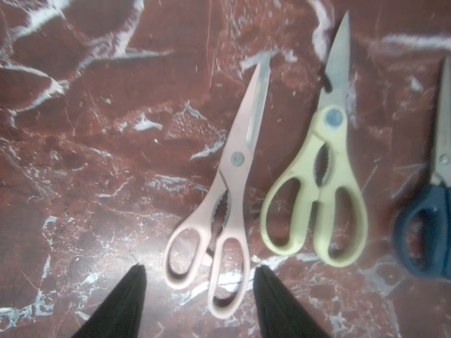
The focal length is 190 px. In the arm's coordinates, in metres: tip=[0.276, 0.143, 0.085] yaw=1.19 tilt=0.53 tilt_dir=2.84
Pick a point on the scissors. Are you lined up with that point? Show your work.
Scissors: pixel (328, 129)
Going straight down, the gripper lands at: (203, 235)
Offset right in the picture ≈ 0.102 m
Offset up in the picture ≈ 0.083 m
Picture right, in the arm's axes = (cos(yaw), sin(yaw)) = (cos(1.19), sin(1.19)) = (0.372, 0.928)
Picture up, in the arm's axes = (-sin(yaw), cos(yaw)) = (-0.928, 0.372)
Move = offset right · picture right + offset up · picture up = 0.102 · (0.372, 0.928) + 0.083 · (-0.928, 0.372) = (-0.039, 0.126) m
New position = tip + move = (0.276, 0.143) + (-0.039, 0.126) = (0.237, 0.269) m
Distance to move = √((-0.039)² + 0.126²) = 0.132 m
Lined up (within 0.02 m)? 0.132 ≥ 0.02, so no
